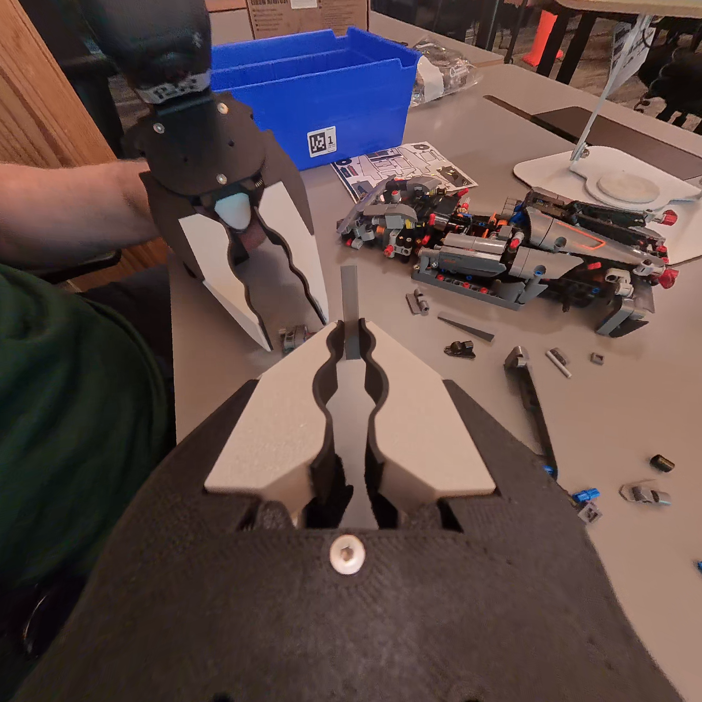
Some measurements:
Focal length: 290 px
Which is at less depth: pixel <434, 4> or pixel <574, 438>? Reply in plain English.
Pixel <574, 438> is nearer the lens.
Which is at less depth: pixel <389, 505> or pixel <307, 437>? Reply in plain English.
Pixel <307, 437> is nearer the lens.
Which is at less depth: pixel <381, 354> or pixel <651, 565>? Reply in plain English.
Pixel <381, 354> is nearer the lens.
